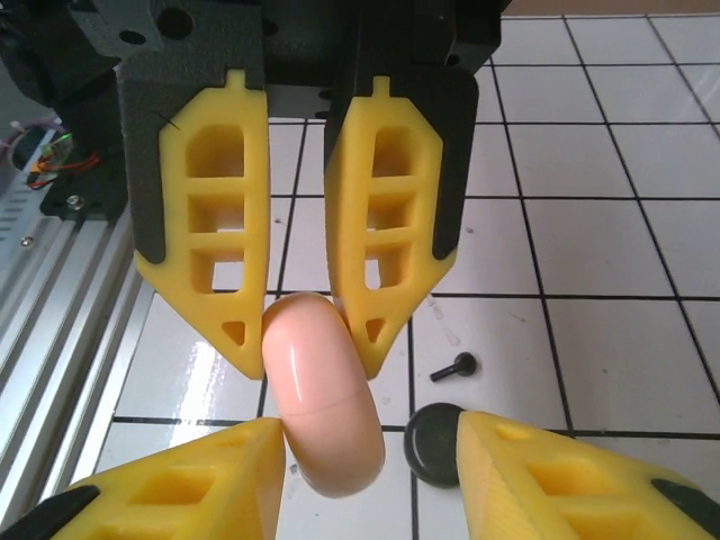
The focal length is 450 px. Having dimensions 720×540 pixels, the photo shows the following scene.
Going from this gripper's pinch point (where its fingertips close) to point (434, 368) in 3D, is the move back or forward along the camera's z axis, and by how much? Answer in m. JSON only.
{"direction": "forward", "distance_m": 0.212}

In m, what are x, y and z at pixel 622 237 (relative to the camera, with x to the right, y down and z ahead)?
(0.215, -0.030, 0.361)

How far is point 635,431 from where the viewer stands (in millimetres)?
279

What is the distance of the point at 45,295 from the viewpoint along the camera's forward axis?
1.144ft

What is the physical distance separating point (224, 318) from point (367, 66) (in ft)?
0.191

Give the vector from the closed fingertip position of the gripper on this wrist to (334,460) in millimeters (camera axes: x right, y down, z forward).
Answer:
(-7, 2, -5)

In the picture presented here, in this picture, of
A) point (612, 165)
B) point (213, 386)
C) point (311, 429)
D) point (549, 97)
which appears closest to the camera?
point (311, 429)

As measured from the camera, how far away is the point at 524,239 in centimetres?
36.3

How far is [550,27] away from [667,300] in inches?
15.03

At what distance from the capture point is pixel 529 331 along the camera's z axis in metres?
0.318

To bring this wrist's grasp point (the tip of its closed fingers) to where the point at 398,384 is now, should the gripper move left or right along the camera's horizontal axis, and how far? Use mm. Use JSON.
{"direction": "right", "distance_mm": 24}

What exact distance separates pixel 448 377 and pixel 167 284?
0.800 ft

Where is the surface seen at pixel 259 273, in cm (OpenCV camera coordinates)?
(-2.1, 0.0, 9.3)

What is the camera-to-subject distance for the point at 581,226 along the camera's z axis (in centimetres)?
36.8

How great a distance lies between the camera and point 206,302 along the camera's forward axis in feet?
0.302

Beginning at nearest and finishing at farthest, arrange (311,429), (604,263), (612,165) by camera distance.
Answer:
(311,429) < (604,263) < (612,165)

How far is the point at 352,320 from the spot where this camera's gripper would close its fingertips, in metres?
0.025

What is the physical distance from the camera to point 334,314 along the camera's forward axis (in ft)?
0.320

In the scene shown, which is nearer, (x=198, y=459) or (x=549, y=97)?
(x=198, y=459)

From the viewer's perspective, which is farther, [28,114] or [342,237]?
[28,114]

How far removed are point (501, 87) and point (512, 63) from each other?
0.047 m

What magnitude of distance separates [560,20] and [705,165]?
0.266 metres

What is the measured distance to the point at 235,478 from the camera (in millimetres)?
66

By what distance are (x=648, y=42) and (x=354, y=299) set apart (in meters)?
0.600

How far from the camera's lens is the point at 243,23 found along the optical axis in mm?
80

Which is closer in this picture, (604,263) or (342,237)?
(342,237)

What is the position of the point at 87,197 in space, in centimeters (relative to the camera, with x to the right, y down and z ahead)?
(-24.1, -6.8, 39.0)
